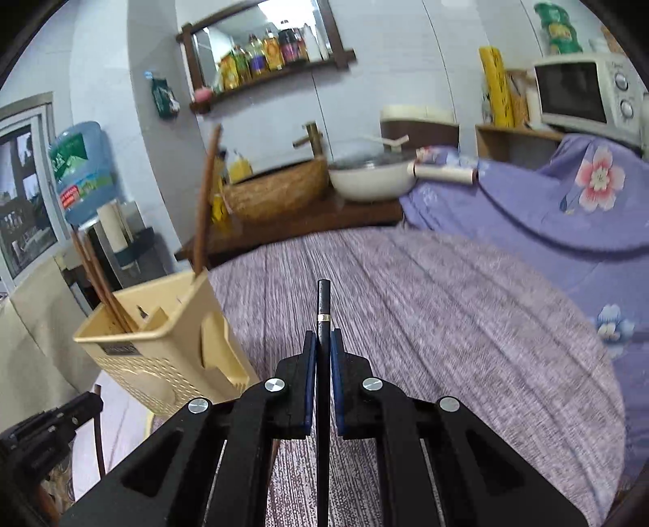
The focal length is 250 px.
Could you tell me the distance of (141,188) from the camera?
0.742 meters

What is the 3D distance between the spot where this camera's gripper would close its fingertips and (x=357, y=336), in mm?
175

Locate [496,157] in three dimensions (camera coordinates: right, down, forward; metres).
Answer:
(0.827, -0.555, 0.893)

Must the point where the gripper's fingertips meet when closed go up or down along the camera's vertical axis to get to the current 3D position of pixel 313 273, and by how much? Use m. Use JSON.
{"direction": "up", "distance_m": 0.035}

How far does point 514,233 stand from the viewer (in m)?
0.479

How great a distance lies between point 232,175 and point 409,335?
106.4 cm

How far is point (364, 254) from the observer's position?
1.512ft

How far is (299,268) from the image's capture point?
471 mm

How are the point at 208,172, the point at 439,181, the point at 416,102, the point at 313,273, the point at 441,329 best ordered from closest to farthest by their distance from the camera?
the point at 208,172 < the point at 441,329 < the point at 313,273 < the point at 439,181 < the point at 416,102

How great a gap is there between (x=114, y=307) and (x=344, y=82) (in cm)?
112.0

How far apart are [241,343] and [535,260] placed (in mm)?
626

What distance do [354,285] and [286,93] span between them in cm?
97.8

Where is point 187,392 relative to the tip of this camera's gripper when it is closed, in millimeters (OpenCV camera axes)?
(-105, 54, 24)

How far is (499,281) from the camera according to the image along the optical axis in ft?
0.989

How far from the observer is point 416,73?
777 mm

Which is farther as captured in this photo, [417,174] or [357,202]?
[357,202]

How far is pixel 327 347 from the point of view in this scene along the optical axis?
0.113 m

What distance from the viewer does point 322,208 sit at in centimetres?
77.2

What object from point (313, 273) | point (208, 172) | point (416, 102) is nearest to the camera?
point (208, 172)

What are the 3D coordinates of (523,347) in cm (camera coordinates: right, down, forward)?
(22.0, 8.2, 20.3)

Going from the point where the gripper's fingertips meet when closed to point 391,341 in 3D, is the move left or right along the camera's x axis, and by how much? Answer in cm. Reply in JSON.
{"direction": "right", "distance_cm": 7.6}

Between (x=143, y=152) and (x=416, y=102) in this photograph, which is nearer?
(x=143, y=152)

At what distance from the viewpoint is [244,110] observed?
931 millimetres

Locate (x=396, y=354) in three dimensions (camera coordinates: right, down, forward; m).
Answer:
(0.079, 0.089, 0.257)

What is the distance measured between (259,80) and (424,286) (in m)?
1.034

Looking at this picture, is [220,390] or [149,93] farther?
[149,93]

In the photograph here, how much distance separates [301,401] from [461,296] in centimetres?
29.8
